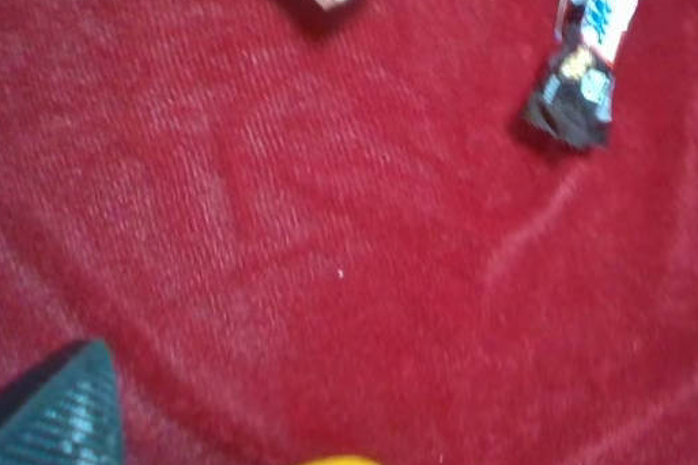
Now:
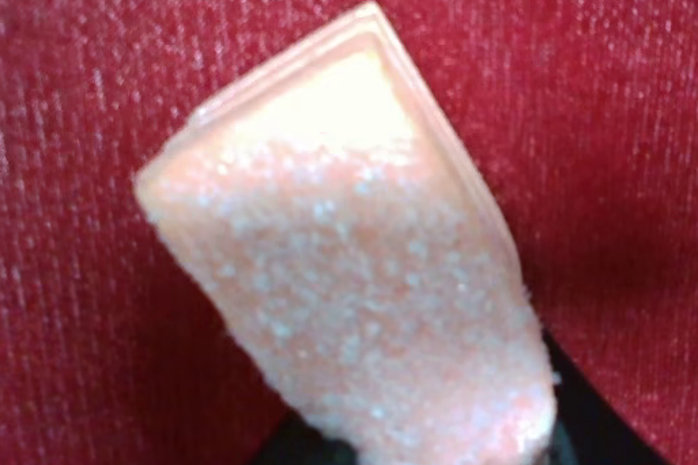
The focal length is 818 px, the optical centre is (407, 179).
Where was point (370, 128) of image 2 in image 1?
out of view
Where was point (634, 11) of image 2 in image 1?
out of view
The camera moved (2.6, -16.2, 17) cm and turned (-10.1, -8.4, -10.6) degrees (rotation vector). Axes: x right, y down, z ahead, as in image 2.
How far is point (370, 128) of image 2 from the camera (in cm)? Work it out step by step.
Match in image 1: out of view, so can't triangulate
Depth ~ 8.1 cm
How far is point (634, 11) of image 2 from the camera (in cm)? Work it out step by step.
Match in image 1: out of view, so can't triangulate
Depth ~ 10.8 cm
